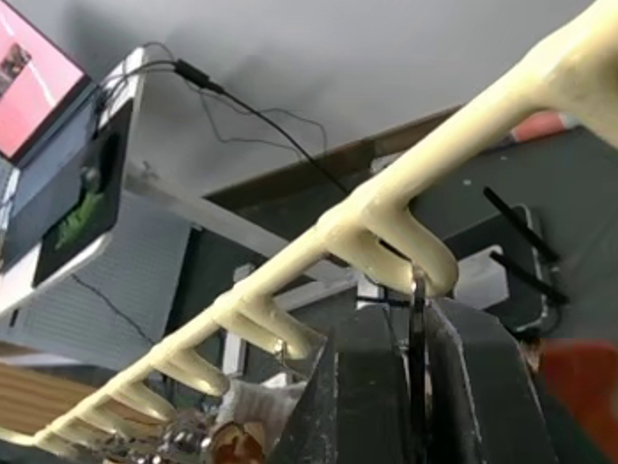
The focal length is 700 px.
Where along the depth axis is point x=41, y=107, counting from the camera, in cm? Roughly is fine. 127
Camera distance of point x=27, y=273, in cm? Roughly is fine. 113
Would you say point x=415, y=307 lies more than 4 cm from where the camera is? (Y/N) Y
What's the depth to point x=404, y=422, in cm? Roughly is fine. 7
The laptop at x=11, y=77 — depth, in cm? Roughly is fine. 124
